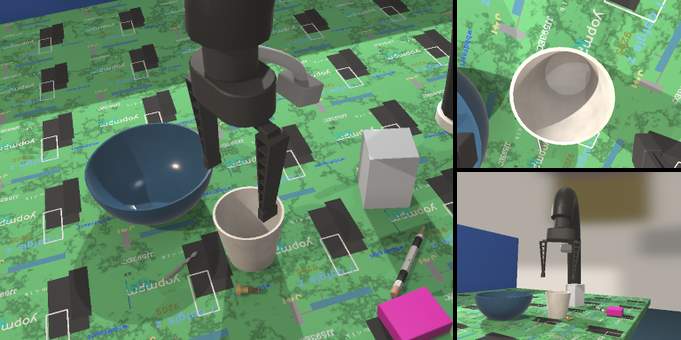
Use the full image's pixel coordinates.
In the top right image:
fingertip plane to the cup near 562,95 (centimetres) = 12.2
